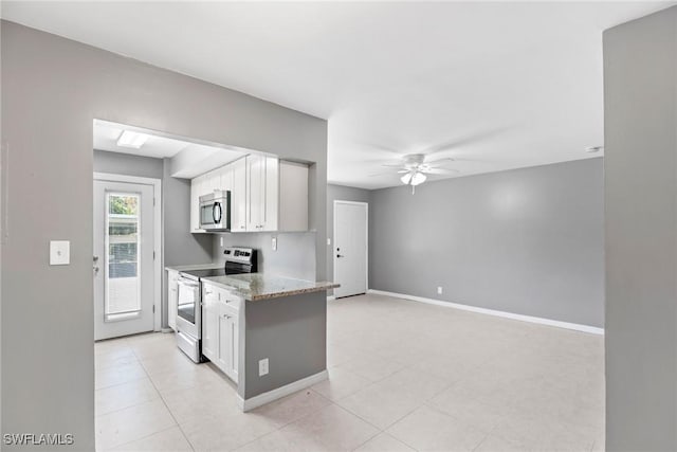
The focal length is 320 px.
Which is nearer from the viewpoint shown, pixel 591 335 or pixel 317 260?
pixel 317 260

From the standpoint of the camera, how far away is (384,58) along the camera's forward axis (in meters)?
2.02

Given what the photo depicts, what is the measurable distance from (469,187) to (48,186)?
575cm

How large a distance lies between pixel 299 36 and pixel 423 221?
207 inches

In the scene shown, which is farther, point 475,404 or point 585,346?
point 585,346

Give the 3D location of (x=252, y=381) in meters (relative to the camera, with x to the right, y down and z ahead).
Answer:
(-0.68, 1.22, 2.55)

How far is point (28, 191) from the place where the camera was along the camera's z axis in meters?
1.68

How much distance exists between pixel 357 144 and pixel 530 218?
3211mm

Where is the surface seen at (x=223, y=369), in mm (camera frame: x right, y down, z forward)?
(-1046, 1311, 2959)

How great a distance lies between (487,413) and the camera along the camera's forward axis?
8.21 ft

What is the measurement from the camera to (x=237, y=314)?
8.78ft

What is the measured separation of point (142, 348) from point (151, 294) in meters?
0.83

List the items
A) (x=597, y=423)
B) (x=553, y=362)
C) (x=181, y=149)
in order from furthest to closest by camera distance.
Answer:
(x=181, y=149), (x=553, y=362), (x=597, y=423)

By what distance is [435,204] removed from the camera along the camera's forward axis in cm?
639

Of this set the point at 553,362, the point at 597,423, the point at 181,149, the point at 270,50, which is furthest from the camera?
the point at 181,149

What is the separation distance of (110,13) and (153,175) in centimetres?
326

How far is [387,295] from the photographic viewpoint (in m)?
7.16

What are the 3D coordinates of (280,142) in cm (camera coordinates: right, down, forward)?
(-49, -71, 275)

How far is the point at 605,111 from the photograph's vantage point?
1693 millimetres

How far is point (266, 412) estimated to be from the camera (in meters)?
2.49

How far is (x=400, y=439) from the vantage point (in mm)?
2178

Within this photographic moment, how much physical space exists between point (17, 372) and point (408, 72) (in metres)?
2.79
